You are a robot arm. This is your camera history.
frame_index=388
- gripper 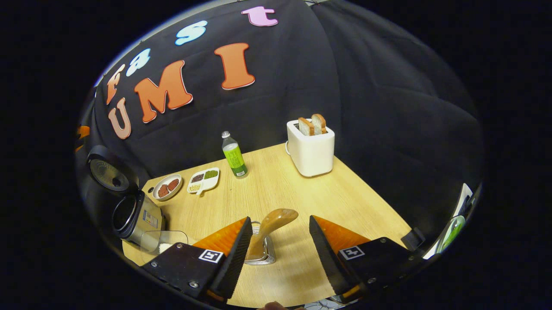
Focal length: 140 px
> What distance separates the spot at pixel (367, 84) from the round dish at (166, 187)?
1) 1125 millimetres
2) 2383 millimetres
1
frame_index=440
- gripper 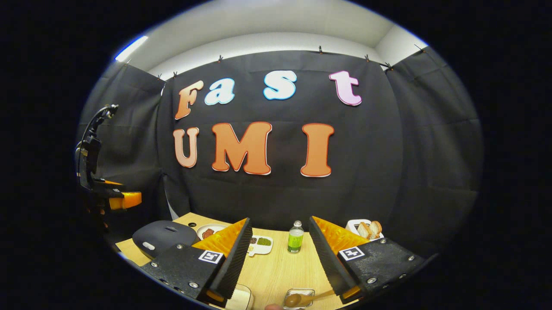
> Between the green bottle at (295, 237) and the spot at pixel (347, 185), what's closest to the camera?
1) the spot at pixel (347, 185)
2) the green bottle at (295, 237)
2
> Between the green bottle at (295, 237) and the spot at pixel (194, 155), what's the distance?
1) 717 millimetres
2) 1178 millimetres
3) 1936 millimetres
1
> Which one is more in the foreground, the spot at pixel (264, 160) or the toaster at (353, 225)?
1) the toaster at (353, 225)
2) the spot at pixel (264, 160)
1
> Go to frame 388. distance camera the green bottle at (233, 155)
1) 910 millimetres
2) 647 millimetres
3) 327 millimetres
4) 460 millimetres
4
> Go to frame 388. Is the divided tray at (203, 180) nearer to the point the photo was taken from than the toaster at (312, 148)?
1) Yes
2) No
2
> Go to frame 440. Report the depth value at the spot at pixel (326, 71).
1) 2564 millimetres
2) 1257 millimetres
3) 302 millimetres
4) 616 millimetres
4
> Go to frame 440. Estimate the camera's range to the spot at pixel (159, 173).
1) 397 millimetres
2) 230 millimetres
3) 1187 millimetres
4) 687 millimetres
4
